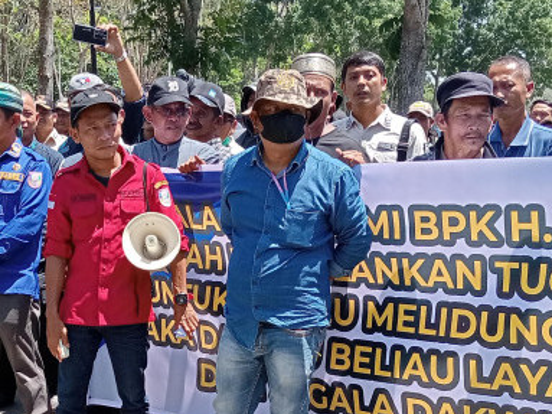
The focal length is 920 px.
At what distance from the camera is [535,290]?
4.08 m

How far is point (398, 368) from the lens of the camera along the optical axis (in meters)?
4.47

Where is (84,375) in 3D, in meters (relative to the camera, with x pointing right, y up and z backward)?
(-1.00, -0.88, -4.88)

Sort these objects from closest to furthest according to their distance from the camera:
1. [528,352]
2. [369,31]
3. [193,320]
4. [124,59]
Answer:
[528,352] < [193,320] < [124,59] < [369,31]

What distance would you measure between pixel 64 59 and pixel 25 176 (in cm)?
5193

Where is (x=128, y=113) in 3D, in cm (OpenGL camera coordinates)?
(-105, 67, -666)

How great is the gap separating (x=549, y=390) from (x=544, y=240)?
662 millimetres

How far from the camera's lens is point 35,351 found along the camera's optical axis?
581cm

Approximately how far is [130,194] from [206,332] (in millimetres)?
963

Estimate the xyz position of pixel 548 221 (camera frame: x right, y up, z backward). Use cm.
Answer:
(121, -6, -406)

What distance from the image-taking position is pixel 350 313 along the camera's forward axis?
183 inches

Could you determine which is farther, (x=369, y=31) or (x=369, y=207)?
(x=369, y=31)

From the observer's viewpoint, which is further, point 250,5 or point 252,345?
point 250,5

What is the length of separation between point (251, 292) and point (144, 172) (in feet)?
3.38

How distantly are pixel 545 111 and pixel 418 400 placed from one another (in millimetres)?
6108

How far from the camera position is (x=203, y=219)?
17.6 feet

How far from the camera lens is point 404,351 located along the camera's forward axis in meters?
4.45

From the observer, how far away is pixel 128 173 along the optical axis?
4.91 metres

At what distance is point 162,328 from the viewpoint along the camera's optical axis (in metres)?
5.60

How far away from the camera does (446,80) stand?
460cm

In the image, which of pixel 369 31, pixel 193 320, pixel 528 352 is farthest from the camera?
pixel 369 31

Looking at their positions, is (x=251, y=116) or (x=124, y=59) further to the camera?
(x=124, y=59)

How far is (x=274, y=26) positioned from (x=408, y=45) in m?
26.5
